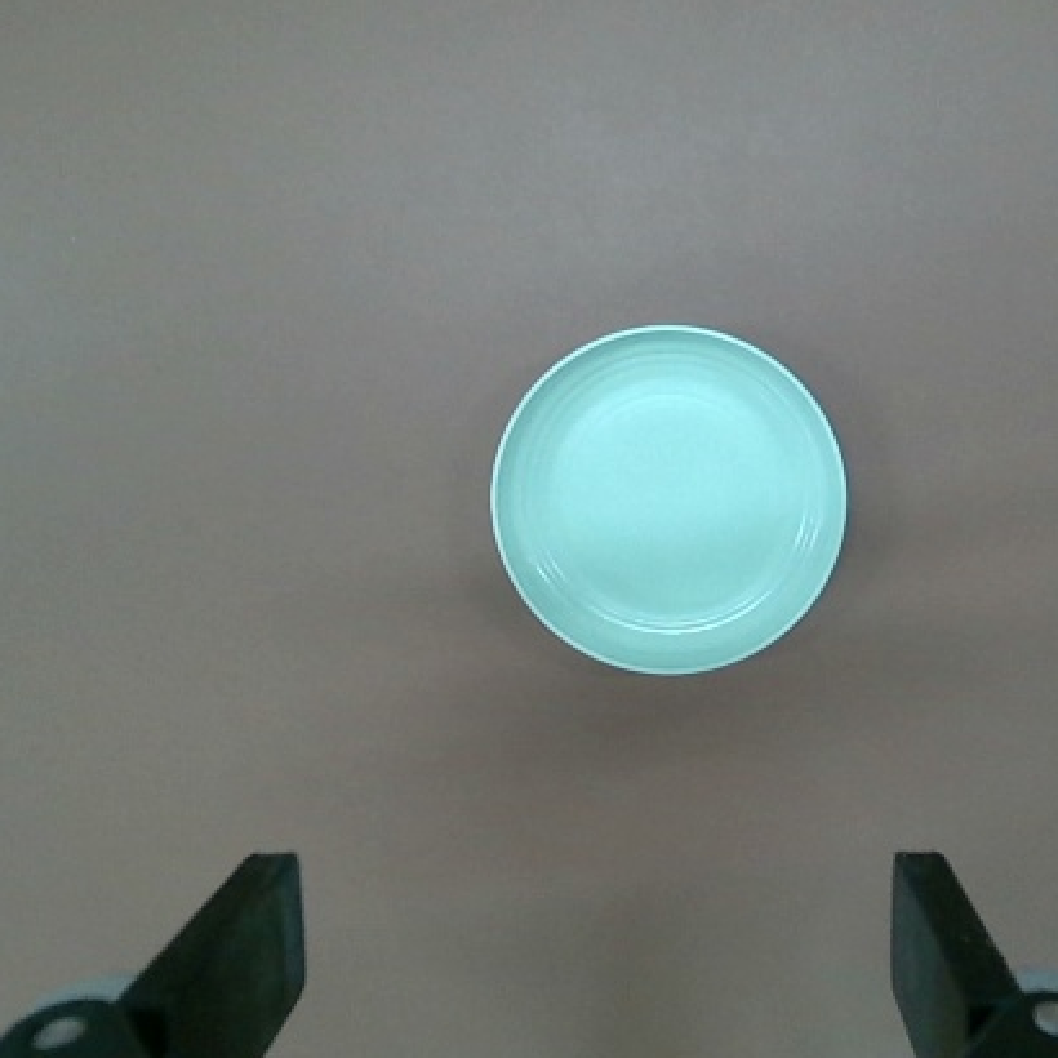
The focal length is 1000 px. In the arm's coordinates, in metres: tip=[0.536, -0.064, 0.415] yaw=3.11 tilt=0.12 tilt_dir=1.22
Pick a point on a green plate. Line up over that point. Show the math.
Green plate: pixel (669, 470)
Where the gripper would land: (672, 460)
Gap right in the image ≈ -0.001 m
Gap up in the image ≈ -0.006 m
Image right, in the arm's axes = (cos(yaw), sin(yaw)) = (cos(3.11), sin(3.11)) = (-1.000, 0.032)
Image up, in the arm's axes = (-sin(yaw), cos(yaw)) = (-0.032, -1.000)
Move = gap right × image right + gap up × image up = -0.001 × (-1.000, 0.032) + (-0.006) × (-0.032, -1.000) = (0.001, 0.006) m
Target = tip + move = (0.536, -0.064) + (0.001, 0.006) = (0.537, -0.058) m
Length of the move = √(0.001² + 0.006²) = 0.006 m
Lined up to begin with (within 0.02 m)? 0.006 < 0.02, so yes
